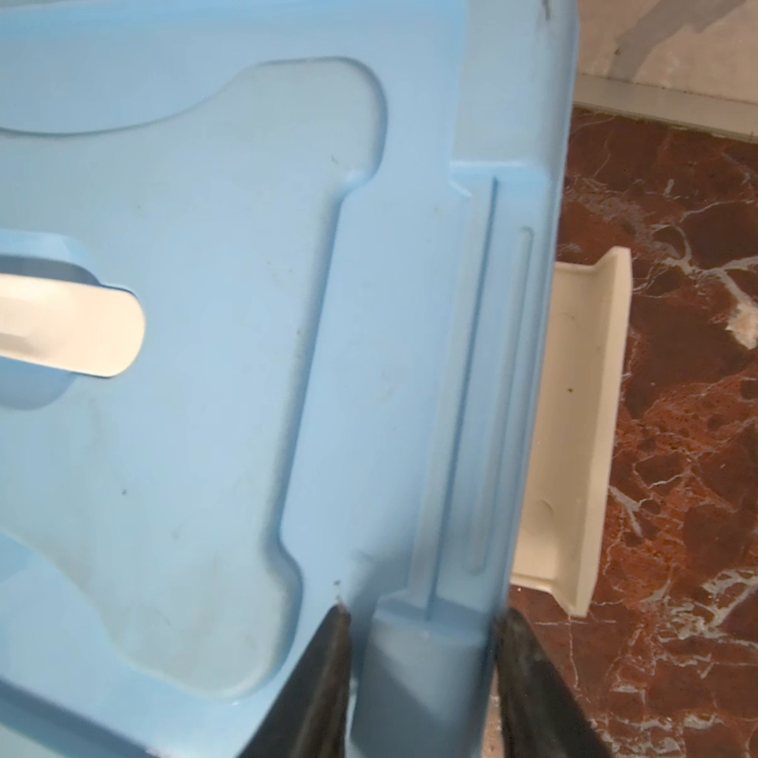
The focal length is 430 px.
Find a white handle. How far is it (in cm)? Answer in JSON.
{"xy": [48, 322], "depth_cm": 14.3}
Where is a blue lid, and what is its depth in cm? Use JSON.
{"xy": [99, 546], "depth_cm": 12.7}
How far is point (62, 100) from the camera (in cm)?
15.6
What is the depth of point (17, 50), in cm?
16.5
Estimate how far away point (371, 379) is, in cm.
10.7
